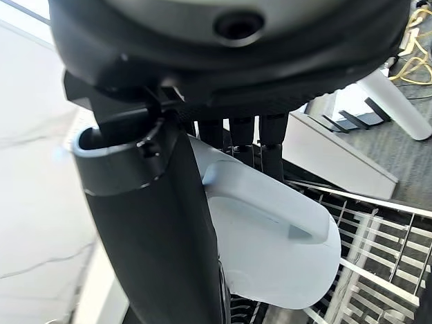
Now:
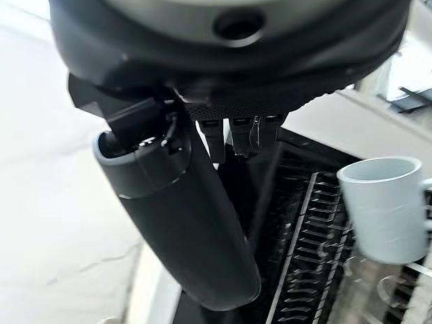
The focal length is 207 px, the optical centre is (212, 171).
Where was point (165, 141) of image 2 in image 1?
moved
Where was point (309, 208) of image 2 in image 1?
hidden
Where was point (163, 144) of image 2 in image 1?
moved
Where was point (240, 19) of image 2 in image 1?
on the gripper
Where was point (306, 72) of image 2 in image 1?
on the gripper
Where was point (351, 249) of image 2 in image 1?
hidden
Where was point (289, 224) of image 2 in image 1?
hidden
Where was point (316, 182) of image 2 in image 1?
hidden
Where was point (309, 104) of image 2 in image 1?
hidden
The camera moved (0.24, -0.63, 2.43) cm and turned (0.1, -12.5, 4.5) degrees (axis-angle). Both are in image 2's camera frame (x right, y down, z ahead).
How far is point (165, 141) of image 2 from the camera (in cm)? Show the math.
Same point in image 1: it moved, so can't triangulate
Depth: about 5.7 cm
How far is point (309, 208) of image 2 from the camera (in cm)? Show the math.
Same point in image 1: hidden, so can't triangulate
Depth: about 38.7 cm
